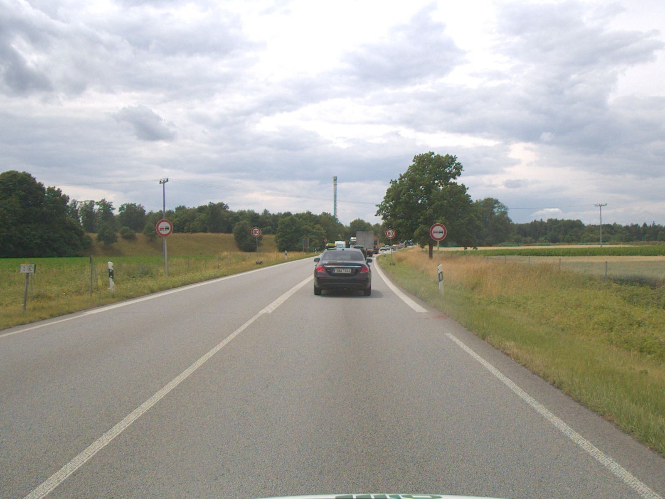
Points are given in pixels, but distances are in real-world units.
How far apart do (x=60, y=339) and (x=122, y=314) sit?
4120mm

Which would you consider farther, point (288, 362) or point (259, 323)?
point (259, 323)

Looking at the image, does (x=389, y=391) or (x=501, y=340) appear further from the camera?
(x=501, y=340)

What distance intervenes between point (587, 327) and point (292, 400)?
365 inches

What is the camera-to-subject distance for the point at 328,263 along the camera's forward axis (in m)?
21.5

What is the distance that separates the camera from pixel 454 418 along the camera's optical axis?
6035 millimetres

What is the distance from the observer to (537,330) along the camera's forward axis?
1201cm

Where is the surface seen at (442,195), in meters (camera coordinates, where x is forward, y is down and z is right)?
(72.29, -5.60, 11.86)

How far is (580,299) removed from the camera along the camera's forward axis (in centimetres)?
1957

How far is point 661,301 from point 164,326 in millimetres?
14126

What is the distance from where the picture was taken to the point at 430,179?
73.7m

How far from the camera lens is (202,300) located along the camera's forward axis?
19.3 m

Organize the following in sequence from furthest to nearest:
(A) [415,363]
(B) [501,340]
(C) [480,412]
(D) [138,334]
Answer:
(D) [138,334] → (B) [501,340] → (A) [415,363] → (C) [480,412]

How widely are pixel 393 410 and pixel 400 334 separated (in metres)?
5.45

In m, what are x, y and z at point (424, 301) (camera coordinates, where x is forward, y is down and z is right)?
(18.75, 1.40, 2.58)

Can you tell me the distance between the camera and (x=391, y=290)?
23946mm

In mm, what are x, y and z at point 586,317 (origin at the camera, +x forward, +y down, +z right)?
(16638, 1620, 6361)

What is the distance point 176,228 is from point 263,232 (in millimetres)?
23201

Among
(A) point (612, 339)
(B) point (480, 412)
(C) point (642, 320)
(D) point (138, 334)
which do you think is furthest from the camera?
(C) point (642, 320)

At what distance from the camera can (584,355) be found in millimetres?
9216

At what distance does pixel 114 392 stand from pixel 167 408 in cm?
104

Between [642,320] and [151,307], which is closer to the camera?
[642,320]

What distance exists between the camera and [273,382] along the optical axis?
7.58m
